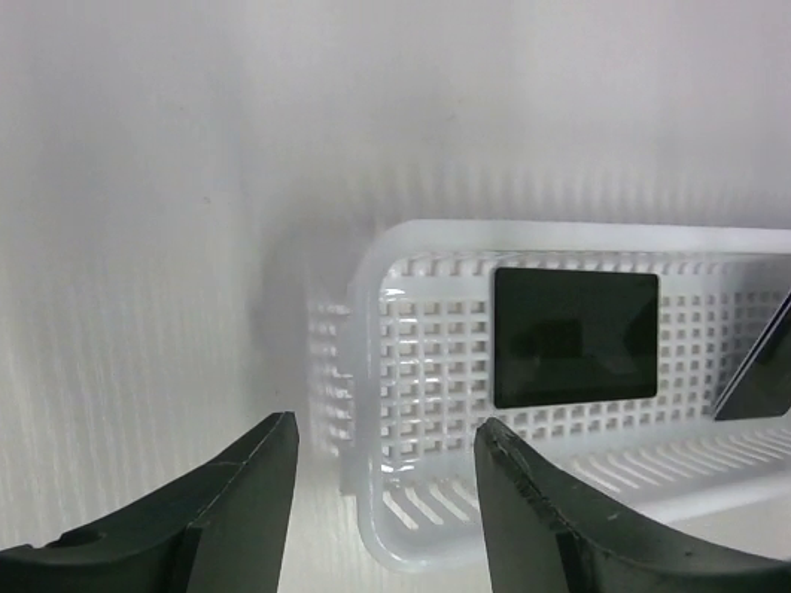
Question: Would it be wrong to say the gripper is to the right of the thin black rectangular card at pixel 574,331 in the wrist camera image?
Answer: yes

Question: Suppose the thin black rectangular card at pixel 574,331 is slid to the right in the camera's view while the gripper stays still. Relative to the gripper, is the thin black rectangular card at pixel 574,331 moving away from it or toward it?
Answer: away from it

